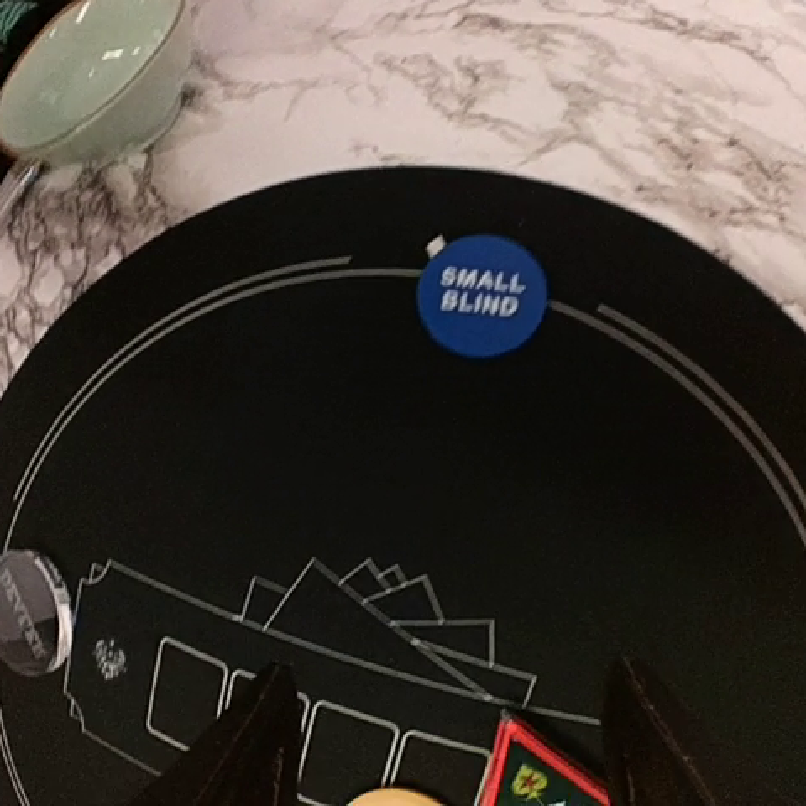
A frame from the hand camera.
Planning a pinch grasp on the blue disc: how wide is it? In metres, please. 0.049 m.
